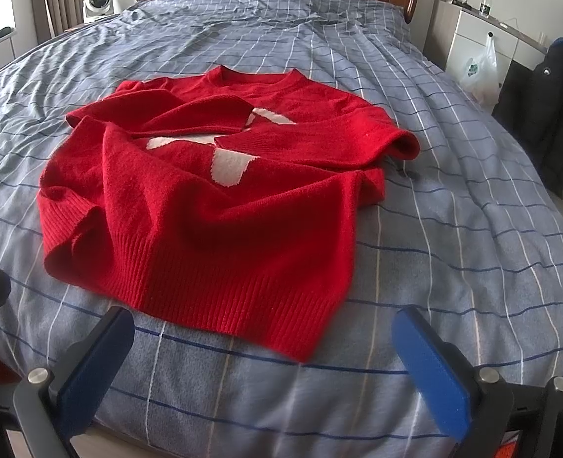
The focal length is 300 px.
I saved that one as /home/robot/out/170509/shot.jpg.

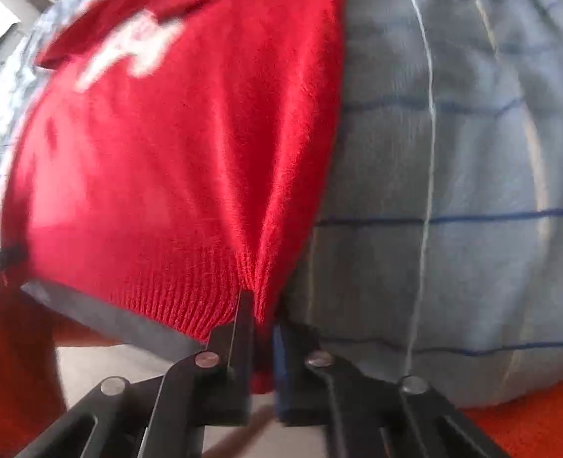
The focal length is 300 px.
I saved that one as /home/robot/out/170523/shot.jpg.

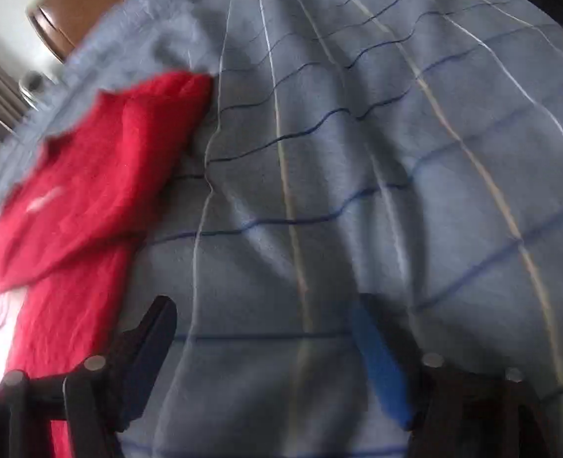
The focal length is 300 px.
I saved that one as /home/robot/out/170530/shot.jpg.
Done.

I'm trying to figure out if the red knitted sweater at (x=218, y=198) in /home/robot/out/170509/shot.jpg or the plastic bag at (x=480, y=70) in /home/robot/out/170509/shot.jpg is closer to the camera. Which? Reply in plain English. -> Between the red knitted sweater at (x=218, y=198) in /home/robot/out/170509/shot.jpg and the plastic bag at (x=480, y=70) in /home/robot/out/170509/shot.jpg, the one that comes first in depth is the red knitted sweater.
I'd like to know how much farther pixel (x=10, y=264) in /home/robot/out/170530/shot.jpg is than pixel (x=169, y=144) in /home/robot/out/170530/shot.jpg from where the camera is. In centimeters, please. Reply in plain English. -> Along the optical axis, pixel (x=10, y=264) in /home/robot/out/170530/shot.jpg is offset behind pixel (x=169, y=144) in /home/robot/out/170530/shot.jpg by 2.8 cm.
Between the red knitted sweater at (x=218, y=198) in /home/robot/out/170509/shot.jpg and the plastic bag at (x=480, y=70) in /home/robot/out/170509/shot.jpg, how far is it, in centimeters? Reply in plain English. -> The plastic bag at (x=480, y=70) in /home/robot/out/170509/shot.jpg and the red knitted sweater at (x=218, y=198) in /home/robot/out/170509/shot.jpg are 163.9 cm apart.
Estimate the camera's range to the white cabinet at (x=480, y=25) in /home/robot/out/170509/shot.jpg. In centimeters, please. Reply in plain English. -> The white cabinet at (x=480, y=25) in /home/robot/out/170509/shot.jpg lies at roughly 106.9 cm from the camera.
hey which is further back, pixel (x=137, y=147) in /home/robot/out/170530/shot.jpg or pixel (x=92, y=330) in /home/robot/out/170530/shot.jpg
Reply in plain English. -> Depth comparison of pixel (x=137, y=147) in /home/robot/out/170530/shot.jpg and pixel (x=92, y=330) in /home/robot/out/170530/shot.jpg: the farther is pixel (x=137, y=147) in /home/robot/out/170530/shot.jpg.
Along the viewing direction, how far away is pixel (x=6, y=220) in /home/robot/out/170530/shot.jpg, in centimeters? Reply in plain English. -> The camera sees pixel (x=6, y=220) in /home/robot/out/170530/shot.jpg at a depth of 28.9 cm.
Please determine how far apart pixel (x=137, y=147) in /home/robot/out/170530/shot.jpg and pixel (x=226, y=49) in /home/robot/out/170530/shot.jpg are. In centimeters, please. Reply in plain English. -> The 3D distance between pixel (x=137, y=147) in /home/robot/out/170530/shot.jpg and pixel (x=226, y=49) in /home/robot/out/170530/shot.jpg comes to 15.1 cm.
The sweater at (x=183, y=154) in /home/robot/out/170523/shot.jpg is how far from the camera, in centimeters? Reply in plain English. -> The z-distance from the camera to the sweater at (x=183, y=154) in /home/robot/out/170523/shot.jpg is 14.7 cm.
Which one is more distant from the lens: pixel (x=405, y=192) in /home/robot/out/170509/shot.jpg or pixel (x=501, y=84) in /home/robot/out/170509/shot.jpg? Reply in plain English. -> Seen from the camera, of pixel (x=405, y=192) in /home/robot/out/170509/shot.jpg and pixel (x=501, y=84) in /home/robot/out/170509/shot.jpg the further one is pixel (x=501, y=84) in /home/robot/out/170509/shot.jpg.
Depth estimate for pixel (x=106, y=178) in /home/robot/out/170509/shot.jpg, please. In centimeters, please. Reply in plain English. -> The estimated depth of pixel (x=106, y=178) in /home/robot/out/170509/shot.jpg from the camera is 21.4 cm.
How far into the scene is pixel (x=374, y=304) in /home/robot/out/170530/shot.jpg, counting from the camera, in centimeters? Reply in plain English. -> The camera's distance to pixel (x=374, y=304) in /home/robot/out/170530/shot.jpg comes out to 9.2 cm.
